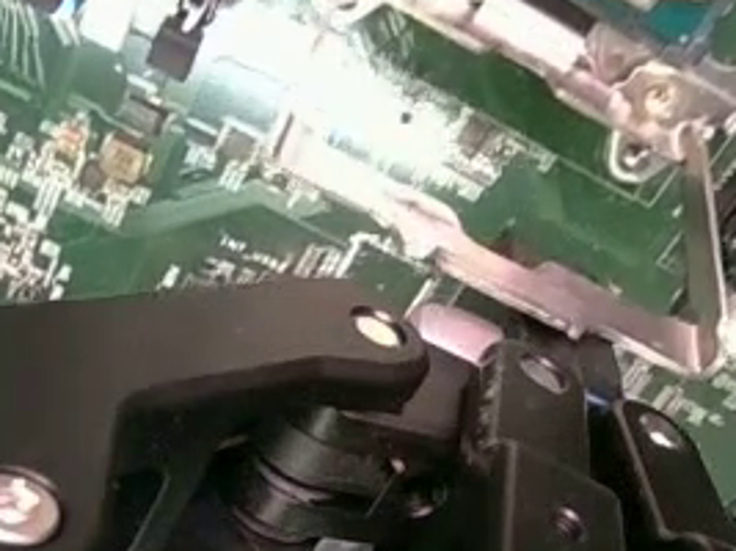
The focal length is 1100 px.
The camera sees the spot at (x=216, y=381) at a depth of ten centimetres.
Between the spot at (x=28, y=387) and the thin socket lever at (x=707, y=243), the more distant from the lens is the thin socket lever at (x=707, y=243).
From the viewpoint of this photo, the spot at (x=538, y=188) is twenty centimetres away.
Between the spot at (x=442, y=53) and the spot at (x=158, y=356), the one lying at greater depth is the spot at (x=442, y=53).
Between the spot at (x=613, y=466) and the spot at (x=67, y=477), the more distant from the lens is the spot at (x=613, y=466).
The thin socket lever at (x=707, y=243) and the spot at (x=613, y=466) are seven centimetres apart.
